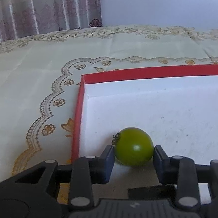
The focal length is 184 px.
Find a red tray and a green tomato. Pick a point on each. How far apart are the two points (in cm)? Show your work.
Red tray: pixel (164, 70), depth: about 24.1 cm
Green tomato: pixel (133, 146), depth: about 14.1 cm
Difference across the image: about 8.8 cm
Depth difference = 24.1 - 14.1 = 10.0 cm
Distance = sqrt(difference across the image^2 + depth difference^2) = sqrt(8.8^2 + 10.0^2) = 13.3 cm
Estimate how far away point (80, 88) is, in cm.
20.4
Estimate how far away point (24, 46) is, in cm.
41.7
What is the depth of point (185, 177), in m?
0.08
